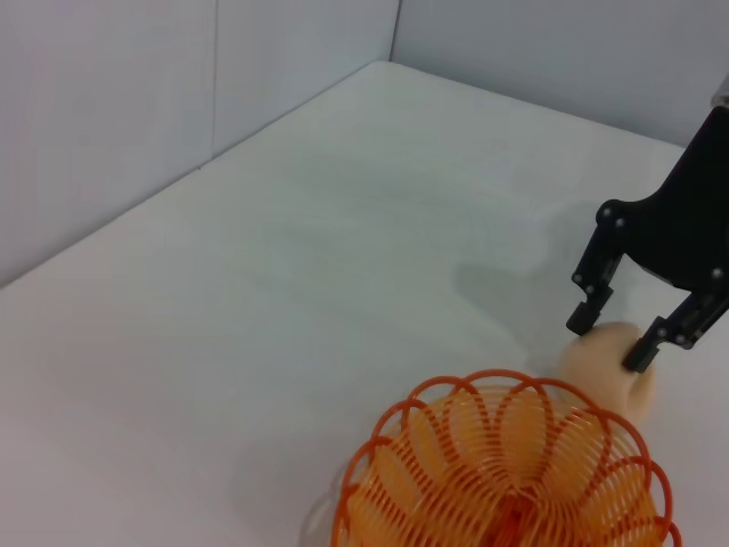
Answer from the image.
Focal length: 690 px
**Point column 195, row 193 or the pastry seen at column 609, row 362, farther from camera?**
point column 195, row 193

**Point column 704, row 484 or point column 213, row 207, farther from camera?**
point column 213, row 207

**Point column 546, row 522 or point column 136, row 335, farther from camera?**
point column 136, row 335

**Point column 213, row 290 or point column 204, row 139, farther from camera?**
point column 204, row 139

**Say how far the pastry seen at column 609, row 362 is from point column 195, row 193. A rough figure will do.**
approx. 33 centimetres

